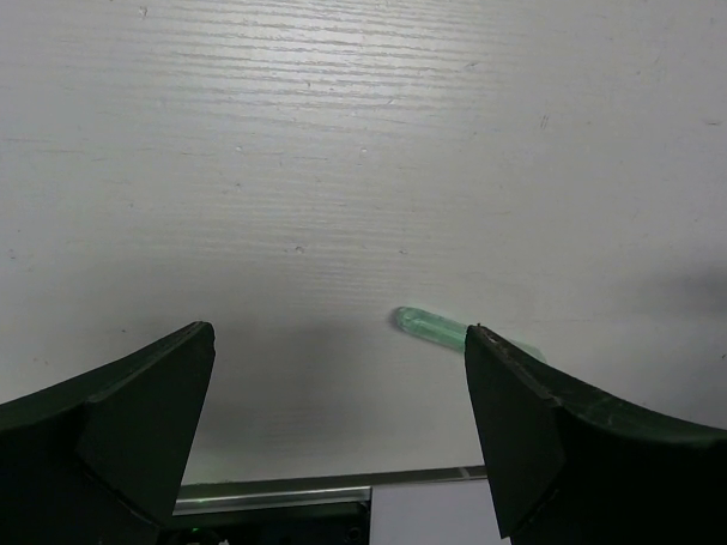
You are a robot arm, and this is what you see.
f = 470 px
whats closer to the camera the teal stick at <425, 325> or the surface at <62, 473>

The nearer one is the surface at <62, 473>.

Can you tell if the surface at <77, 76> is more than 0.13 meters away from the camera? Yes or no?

Yes.

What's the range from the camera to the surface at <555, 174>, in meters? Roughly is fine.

Somewhere near 0.25 meters.

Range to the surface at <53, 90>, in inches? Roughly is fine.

Somewhere near 8 inches.

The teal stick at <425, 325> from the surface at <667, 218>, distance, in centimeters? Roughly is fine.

My estimate is 16 centimeters.

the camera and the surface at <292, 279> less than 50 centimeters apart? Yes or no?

Yes.

